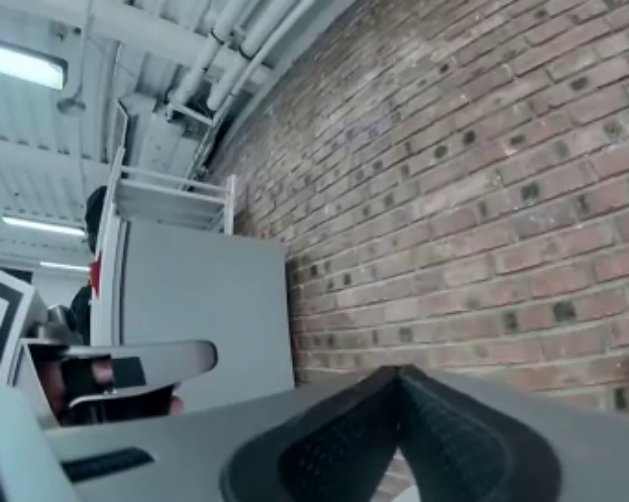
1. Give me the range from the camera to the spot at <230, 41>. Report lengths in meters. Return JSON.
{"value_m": 1.333}
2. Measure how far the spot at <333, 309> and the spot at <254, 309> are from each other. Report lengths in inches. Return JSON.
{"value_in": 9.7}
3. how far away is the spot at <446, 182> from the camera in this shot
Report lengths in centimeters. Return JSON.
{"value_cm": 57.1}
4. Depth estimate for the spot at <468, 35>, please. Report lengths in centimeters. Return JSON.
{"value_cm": 52.7}
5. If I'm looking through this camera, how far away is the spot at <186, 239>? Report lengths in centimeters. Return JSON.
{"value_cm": 82.1}
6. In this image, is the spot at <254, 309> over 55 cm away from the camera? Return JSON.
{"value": true}
